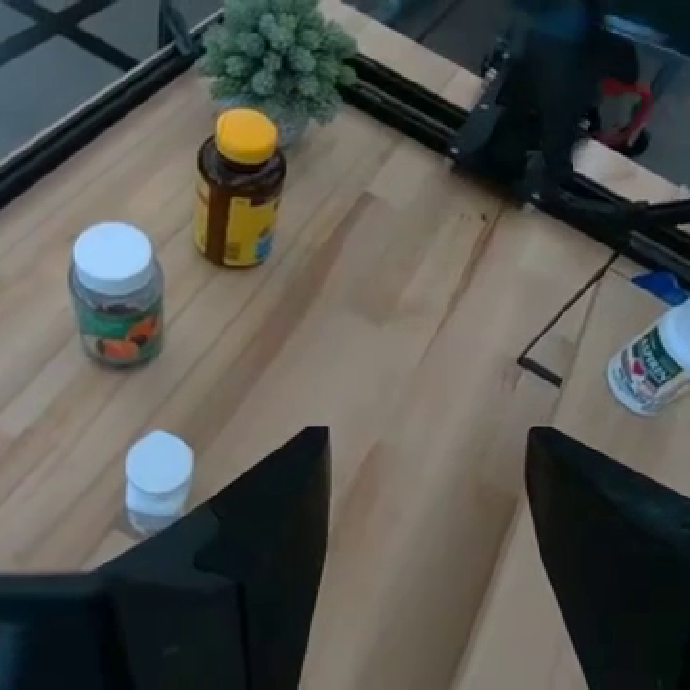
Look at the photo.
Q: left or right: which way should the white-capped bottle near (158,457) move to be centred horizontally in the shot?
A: Right.
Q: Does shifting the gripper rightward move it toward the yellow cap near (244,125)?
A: No.
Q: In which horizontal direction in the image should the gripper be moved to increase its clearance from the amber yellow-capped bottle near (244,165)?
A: Right.
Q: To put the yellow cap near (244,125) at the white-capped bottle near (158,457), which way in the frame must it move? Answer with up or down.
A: Down.
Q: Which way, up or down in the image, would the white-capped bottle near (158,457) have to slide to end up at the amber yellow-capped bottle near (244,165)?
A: Up.
